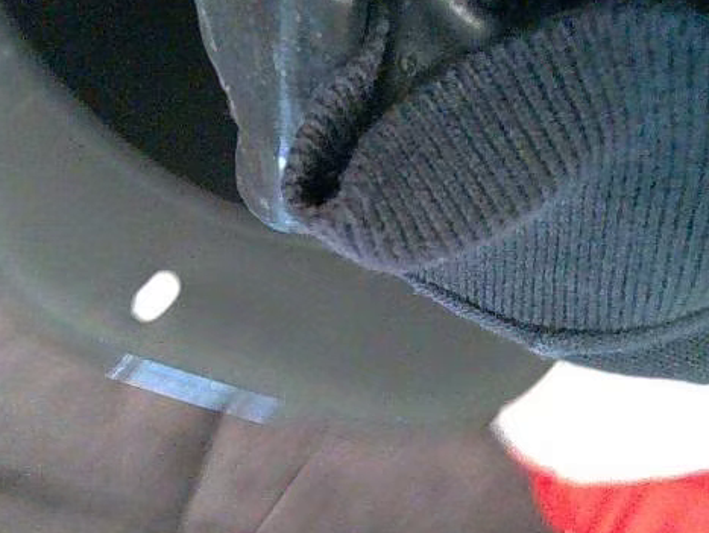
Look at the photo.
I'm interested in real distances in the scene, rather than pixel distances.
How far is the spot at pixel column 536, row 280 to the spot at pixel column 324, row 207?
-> 2.7 cm
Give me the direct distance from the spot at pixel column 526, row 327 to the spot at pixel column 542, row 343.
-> 0.3 cm
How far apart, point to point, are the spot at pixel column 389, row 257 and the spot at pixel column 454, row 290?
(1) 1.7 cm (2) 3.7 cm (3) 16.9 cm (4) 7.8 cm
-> (1)
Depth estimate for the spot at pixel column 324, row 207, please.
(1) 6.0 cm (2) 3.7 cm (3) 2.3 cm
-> (1)
